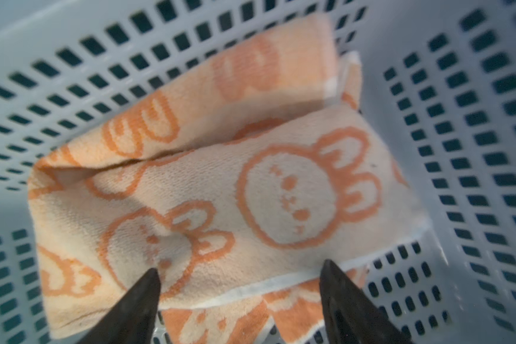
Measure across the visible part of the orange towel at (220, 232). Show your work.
True size ≈ 15.6 cm
Edge pixels: (159, 89), (262, 330)
Apparent size = √((262 − 159)² + (330 − 89)²) = 262 px
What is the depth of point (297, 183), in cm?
9.2
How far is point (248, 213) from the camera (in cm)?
9.5
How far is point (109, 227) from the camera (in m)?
0.10
